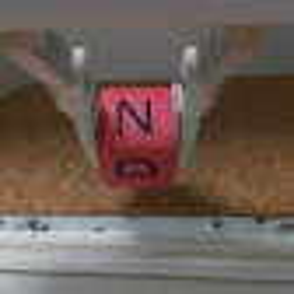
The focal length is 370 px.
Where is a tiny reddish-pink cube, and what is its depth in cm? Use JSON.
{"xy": [138, 148], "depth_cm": 16.9}
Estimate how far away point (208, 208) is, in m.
0.191
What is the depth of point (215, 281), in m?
0.157
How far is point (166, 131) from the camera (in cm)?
17.2
